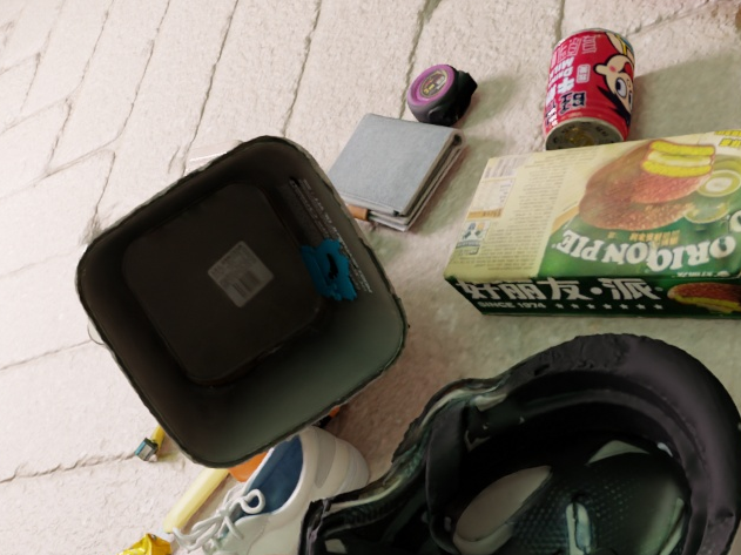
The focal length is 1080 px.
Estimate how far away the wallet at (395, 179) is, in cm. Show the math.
Opposite edges: (420, 122), (358, 218)
True span ≈ 10.6 cm
Span in pixels = √((420 − 358)² + (218 − 122)²) = 114 px
Depth = focal length × true span / span in pixels = 1080 × 10.6 / 114 = 100.4 cm
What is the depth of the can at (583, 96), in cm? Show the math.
Opposite edges: (590, 28), (590, 146)
True span ≈ 9.3 cm
Span in pixels = 146 − 28 = 118 px
Depth = focal length × true span / span in pixels = 1080 × 9.3 / 118 = 85.1 cm
